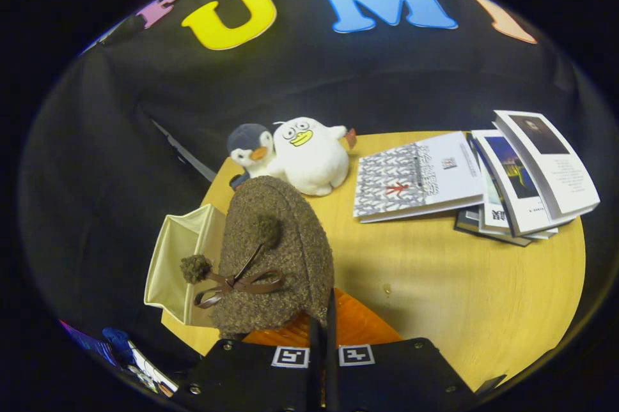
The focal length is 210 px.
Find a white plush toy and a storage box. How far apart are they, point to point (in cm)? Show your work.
White plush toy: pixel (309, 161), depth ≈ 42.1 cm
Storage box: pixel (190, 235), depth ≈ 48.0 cm
Gap in the image plane ≈ 38.0 cm
Depth gap = 48.0 - 42.1 = 5.9 cm
Total distance = sqrt(gap in the image plane^2 + depth gap^2) = sqrt(38.0^2 + 5.9^2) = 38.5 cm
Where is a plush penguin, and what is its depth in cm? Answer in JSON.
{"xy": [250, 147], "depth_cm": 39.2}
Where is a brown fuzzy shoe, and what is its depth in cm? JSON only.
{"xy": [281, 288], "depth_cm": 11.2}
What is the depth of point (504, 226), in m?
0.240
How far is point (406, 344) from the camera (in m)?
0.064
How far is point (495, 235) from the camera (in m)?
0.273
